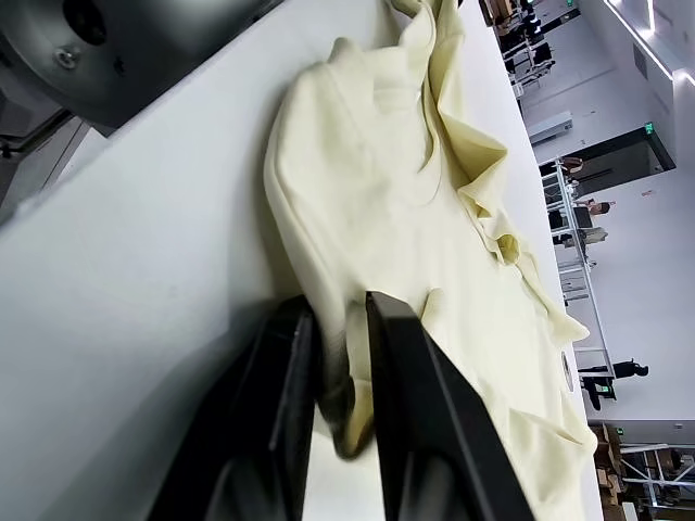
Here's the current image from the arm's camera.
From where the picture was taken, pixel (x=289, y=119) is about 3.5 inches away.
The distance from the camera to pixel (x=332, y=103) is 4.1 inches.
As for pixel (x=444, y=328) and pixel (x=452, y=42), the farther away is pixel (x=452, y=42).
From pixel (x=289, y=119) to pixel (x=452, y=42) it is 7.5 inches.
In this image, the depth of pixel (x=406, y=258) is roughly 5.6 inches.
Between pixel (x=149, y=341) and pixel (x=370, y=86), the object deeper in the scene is pixel (x=370, y=86).
